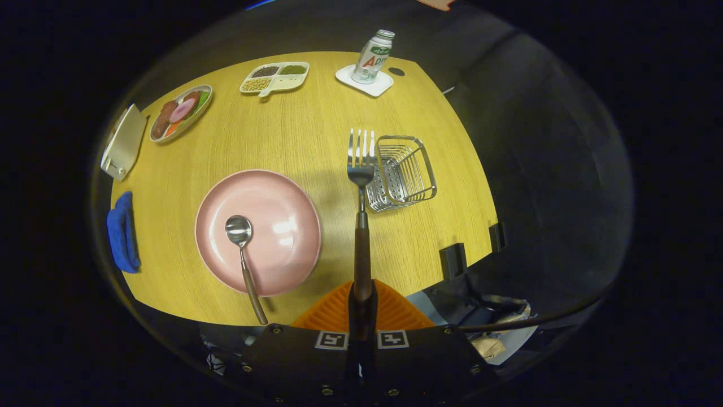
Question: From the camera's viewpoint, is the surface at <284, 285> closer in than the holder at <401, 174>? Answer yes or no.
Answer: yes

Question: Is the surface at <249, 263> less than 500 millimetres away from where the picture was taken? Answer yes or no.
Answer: yes

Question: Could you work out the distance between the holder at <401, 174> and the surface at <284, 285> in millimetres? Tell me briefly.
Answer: Straight line: 297 millimetres.

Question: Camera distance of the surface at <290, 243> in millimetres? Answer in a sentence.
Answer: Its depth is about 254 millimetres.

